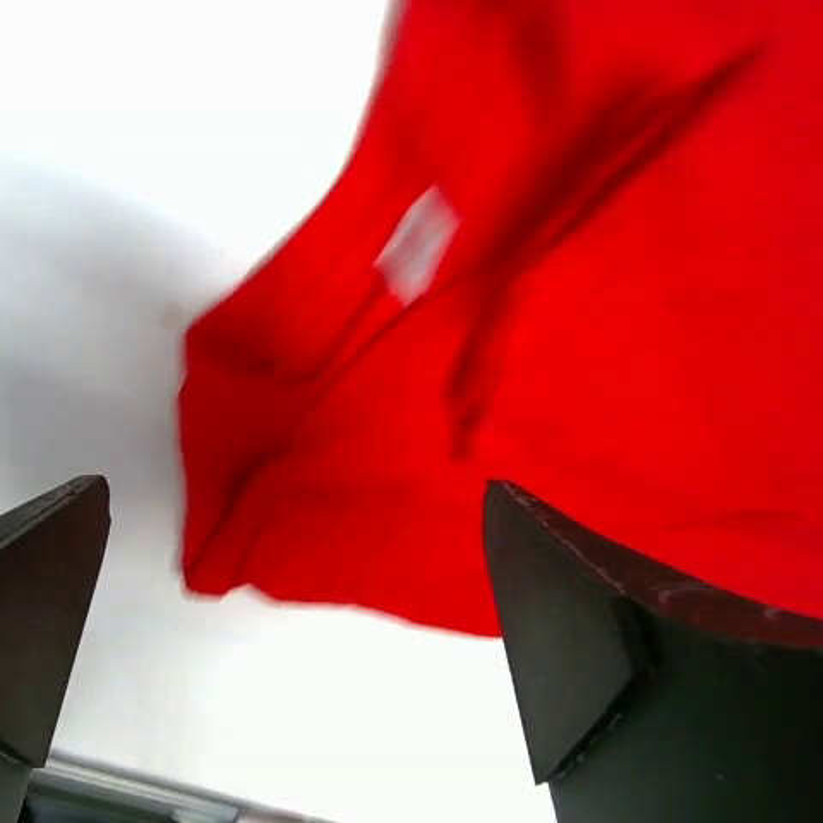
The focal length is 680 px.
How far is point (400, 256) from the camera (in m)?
0.230
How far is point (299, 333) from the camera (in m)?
0.235
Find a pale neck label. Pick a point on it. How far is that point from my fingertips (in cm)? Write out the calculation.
Where the fingertips would meet: at (291, 493), depth ~ 14.9 cm
Pale neck label: at (417, 244), depth ~ 22.9 cm
Ahead = object depth - fingertip depth = 22.9 - 14.9 = 8.0 cm
Right of the fingertips ~ 4.0 cm
Down from the fingertips ~ -7.6 cm
Total distance = sqrt(ahead**2 + right**2 + down**2) = sqrt(8.0**2 + 4.0**2 + (-7.6)**2) = 11.7 cm
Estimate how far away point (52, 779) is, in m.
0.308
